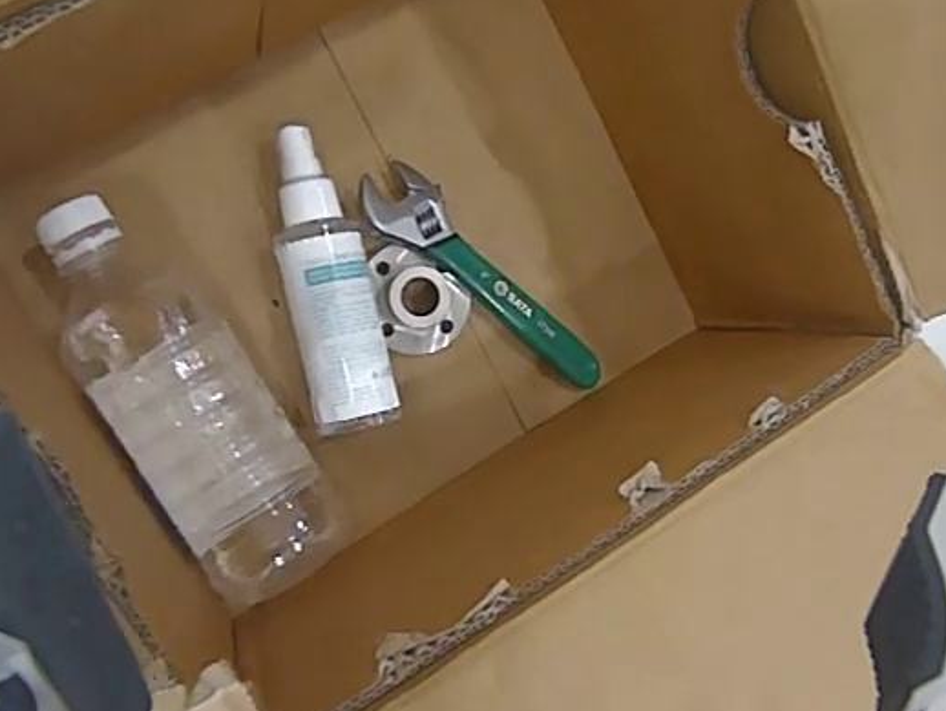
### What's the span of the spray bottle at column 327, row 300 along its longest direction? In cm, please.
13.4 centimeters.

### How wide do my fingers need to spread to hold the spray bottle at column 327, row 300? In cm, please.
3.8 centimeters.

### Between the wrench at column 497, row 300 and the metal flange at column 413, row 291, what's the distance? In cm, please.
4.0 centimeters.

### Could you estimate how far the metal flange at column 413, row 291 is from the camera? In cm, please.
41.7 centimeters.

